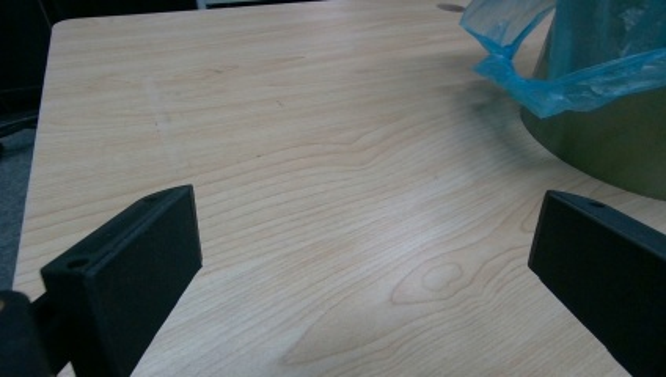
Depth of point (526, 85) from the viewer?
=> 23.3 centimeters
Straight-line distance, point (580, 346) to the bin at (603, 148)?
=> 14.8 centimeters
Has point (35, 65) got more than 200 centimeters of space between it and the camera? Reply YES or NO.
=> NO
